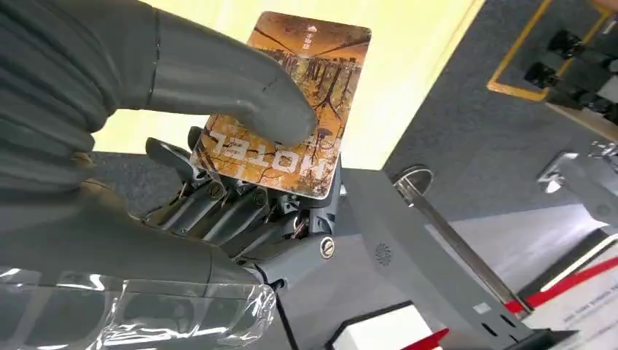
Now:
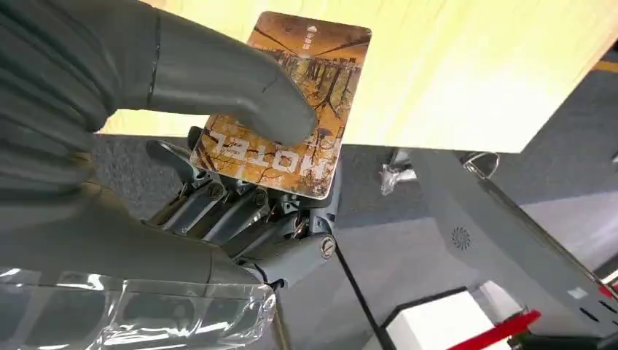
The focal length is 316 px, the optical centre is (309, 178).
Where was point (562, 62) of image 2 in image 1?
[395, 79]
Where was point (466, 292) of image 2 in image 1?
[412, 305]
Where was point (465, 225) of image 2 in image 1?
[387, 242]
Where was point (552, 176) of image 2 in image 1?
[484, 194]
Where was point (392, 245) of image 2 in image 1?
[333, 260]
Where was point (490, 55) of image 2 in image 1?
hidden
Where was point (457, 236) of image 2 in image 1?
[380, 252]
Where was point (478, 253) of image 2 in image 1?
[397, 270]
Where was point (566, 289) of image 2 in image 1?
[472, 304]
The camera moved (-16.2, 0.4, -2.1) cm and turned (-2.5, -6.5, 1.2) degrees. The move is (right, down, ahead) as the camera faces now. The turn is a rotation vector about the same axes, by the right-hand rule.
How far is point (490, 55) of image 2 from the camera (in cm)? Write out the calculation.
Match in image 1: hidden, so can't triangulate
Estimated depth ≈ 32.2 cm
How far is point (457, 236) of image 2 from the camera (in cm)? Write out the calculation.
Match in image 1: (380, 252)
Lens distortion: small
Corrected for the turn = (380, 252) rotated by (2.5, 6.5, -1.2) degrees = (419, 238)
Shift in x = 419 - 457 = -38 px
Pixels from centre = 419 - 309 = 110 px
Depth = (focal length × move right - pixels from centre × move ahead) / shift = (316 × (-16.2) - 110 × (-2.1)) / (-38) = (-5119.2 - (-231)) / (-38) = -4888.2 / (-38) = 128.6 cm
